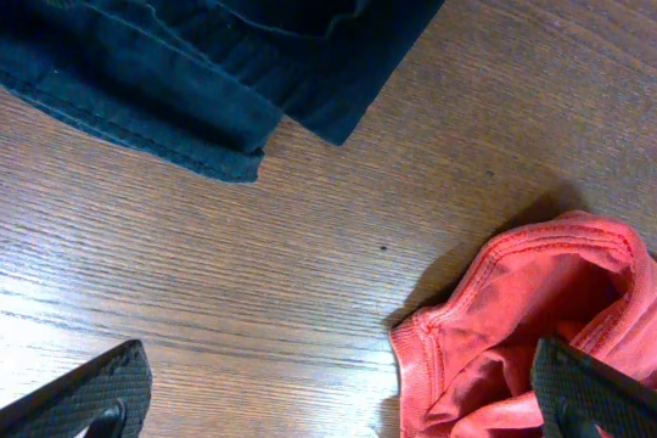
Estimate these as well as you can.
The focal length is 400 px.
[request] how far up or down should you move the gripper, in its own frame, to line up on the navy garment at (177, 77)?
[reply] Up 2.4 inches.
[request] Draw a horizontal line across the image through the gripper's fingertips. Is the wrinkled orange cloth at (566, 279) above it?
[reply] Yes.
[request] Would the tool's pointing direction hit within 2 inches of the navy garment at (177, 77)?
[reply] No.
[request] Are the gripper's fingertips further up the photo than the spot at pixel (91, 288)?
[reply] No.
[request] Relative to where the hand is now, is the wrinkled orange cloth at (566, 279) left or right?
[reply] Right!
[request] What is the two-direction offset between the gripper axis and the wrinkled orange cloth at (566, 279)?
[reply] Right 3.9 inches / down 1.1 inches.
